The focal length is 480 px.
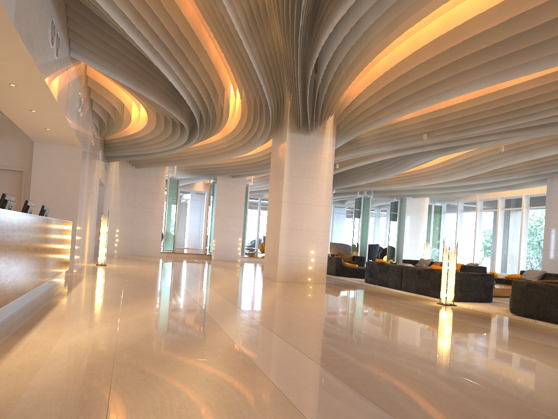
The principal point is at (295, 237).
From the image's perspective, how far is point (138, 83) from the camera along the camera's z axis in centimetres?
876

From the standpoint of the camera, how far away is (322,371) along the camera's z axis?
3.57 meters

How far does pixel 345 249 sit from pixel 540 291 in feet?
58.9

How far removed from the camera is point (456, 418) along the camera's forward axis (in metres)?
2.75

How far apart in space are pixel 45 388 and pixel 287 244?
8.74 metres

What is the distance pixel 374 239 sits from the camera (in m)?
31.3

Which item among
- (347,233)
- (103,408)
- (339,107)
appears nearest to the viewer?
(103,408)

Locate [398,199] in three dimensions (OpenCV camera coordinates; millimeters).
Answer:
(5019, -1836, 23702)

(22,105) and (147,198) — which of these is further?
(147,198)

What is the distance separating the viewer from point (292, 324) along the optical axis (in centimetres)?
554

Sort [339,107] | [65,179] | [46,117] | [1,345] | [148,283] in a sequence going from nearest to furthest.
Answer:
[1,345], [46,117], [148,283], [65,179], [339,107]

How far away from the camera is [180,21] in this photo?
22.3ft

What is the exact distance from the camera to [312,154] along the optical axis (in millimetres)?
11575

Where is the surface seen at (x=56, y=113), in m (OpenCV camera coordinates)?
(-3.54, -1.83, 7.16)

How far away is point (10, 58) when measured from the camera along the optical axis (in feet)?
16.1

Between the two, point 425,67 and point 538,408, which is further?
point 425,67

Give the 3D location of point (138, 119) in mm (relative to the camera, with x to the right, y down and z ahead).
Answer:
(-4324, -3236, 13305)

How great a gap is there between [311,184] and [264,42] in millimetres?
4983

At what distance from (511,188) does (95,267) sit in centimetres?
1476

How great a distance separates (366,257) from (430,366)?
1926 centimetres

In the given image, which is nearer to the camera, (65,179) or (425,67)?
(425,67)

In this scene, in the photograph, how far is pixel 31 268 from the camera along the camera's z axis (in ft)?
18.4

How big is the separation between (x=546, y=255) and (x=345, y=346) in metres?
13.2
